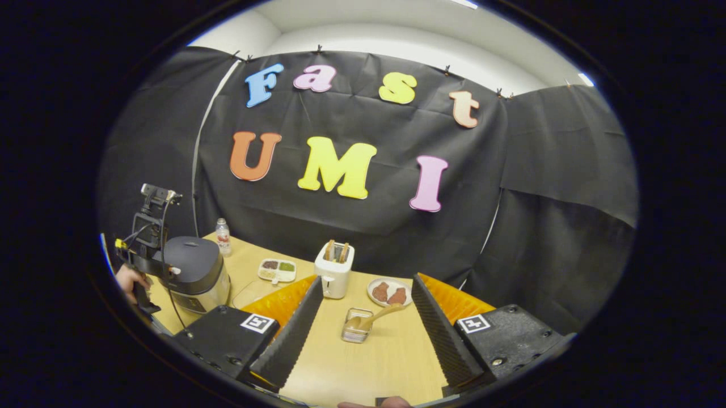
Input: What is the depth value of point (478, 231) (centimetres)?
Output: 91 cm
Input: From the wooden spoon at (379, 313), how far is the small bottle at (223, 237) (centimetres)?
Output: 71 cm
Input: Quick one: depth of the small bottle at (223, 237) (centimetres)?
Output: 61 cm
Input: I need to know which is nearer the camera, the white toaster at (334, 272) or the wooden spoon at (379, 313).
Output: the wooden spoon
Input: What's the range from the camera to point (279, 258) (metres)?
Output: 0.79 m
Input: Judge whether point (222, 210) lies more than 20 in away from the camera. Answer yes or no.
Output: yes
